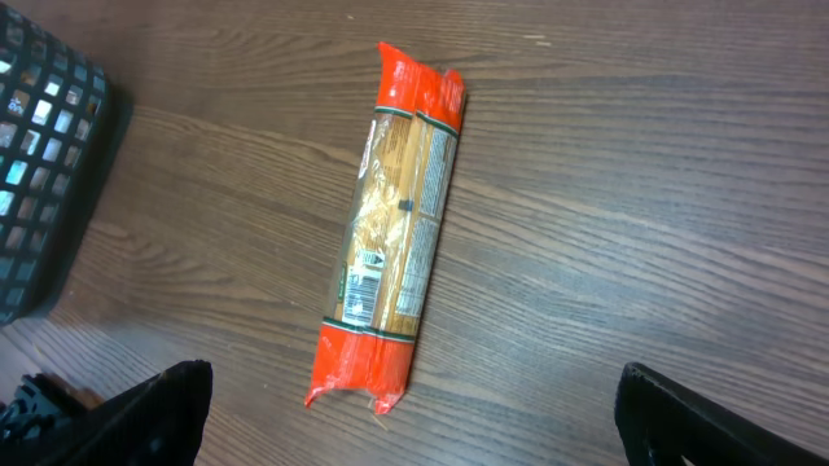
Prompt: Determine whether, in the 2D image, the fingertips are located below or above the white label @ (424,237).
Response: below

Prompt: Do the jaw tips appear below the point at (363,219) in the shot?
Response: yes

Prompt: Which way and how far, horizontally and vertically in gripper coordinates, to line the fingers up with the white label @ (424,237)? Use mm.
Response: 10 right, then 80 down

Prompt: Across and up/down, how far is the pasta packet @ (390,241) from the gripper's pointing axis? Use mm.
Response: 18 left, then 77 down

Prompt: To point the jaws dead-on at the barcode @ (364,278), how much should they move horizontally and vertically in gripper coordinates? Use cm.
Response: 3.7 left, then 10.0 down

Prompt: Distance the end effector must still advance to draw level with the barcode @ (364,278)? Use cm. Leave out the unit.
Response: 21.3

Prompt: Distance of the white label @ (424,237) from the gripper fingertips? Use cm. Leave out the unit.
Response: 26.0

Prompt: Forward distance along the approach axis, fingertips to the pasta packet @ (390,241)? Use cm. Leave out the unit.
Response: 23.2

